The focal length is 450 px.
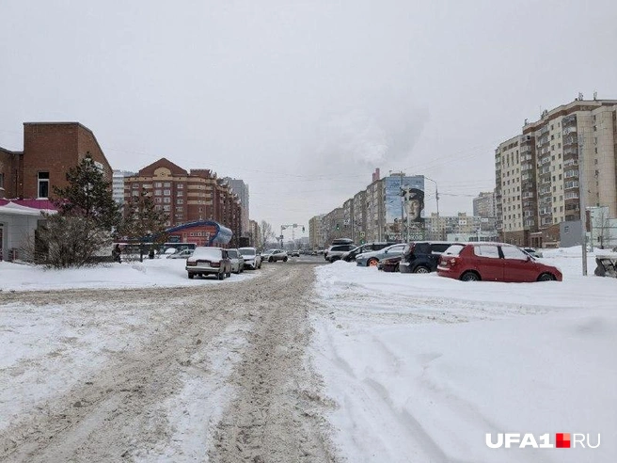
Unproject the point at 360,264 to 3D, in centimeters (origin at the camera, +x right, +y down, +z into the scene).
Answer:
(341, 218, 2958)

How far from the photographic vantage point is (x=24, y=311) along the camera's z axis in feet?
32.6

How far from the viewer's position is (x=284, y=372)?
18.2 ft

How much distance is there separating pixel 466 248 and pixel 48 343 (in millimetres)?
12463

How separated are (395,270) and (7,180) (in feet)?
97.4

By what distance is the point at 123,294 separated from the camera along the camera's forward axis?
1443 centimetres

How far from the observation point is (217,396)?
462 cm

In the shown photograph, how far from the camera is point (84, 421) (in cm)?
399

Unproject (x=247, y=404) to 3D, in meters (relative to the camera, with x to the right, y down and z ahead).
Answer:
(-0.59, 1.69, 4.43)

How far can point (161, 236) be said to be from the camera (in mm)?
38188

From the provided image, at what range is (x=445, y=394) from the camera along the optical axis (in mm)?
4051

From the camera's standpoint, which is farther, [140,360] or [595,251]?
[595,251]

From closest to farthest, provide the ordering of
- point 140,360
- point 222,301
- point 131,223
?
point 140,360 → point 222,301 → point 131,223

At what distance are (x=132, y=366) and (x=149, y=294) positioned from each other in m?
9.21

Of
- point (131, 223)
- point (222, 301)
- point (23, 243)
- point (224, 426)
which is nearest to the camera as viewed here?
point (224, 426)

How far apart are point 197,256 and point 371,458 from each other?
2017cm

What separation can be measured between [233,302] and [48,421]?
8.29 m

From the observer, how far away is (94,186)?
23.0 meters

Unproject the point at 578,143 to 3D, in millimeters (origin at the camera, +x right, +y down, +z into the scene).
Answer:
(11896, -3869, 19938)

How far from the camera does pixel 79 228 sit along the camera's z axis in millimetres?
19875

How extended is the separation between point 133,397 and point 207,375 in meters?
1.00

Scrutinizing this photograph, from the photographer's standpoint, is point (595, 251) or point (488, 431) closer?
point (488, 431)

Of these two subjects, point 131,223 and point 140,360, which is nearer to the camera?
point 140,360
